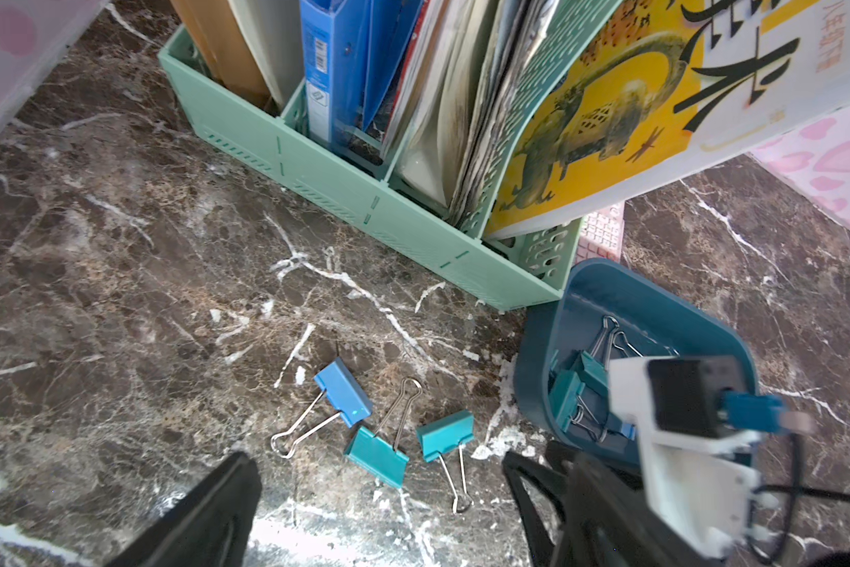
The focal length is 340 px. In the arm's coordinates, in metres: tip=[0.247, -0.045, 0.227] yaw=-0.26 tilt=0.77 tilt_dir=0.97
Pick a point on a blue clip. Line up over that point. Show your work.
Blue clip: pixel (344, 392)
Spot straight below the gripper: (334, 401)
Error right in the picture ≈ 0.007 m
Error up in the picture ≈ 0.007 m
Picture right, in the arm's axes = (cos(yaw), sin(yaw)) = (cos(-0.26), sin(-0.26)) = (0.966, -0.257)
Picture up, in the arm's axes = (-sin(yaw), cos(yaw)) = (0.257, 0.966)
Move = error right × picture right + error up × picture up = 0.007 × (0.966, -0.257) + 0.007 × (0.257, 0.966) = (0.009, 0.005) m
New position = tip + move = (0.247, -0.045) + (0.009, 0.005) = (0.256, -0.040) m
Distance to move = √(0.009² + 0.005²) = 0.010 m
Lined up to begin with (within 0.02 m)? 0.010 < 0.02, so yes
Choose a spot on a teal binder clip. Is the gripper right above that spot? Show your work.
Teal binder clip: pixel (378, 456)
Spot straight below the gripper: (334, 401)
Error right in the picture ≈ 0.037 m
Error up in the picture ≈ -0.041 m
Picture right, in the arm's axes = (cos(yaw), sin(yaw)) = (cos(-0.26), sin(-0.26)) = (0.966, -0.257)
Picture up, in the arm's axes = (-sin(yaw), cos(yaw)) = (0.257, 0.966)
Move = error right × picture right + error up × picture up = 0.037 × (0.966, -0.257) + (-0.041) × (0.257, 0.966) = (0.025, -0.049) m
New position = tip + move = (0.247, -0.045) + (0.025, -0.049) = (0.272, -0.094) m
Distance to move = √(0.025² + (-0.049)²) = 0.055 m
Lined up (within 0.02 m)? 0.055 ≥ 0.02, so no
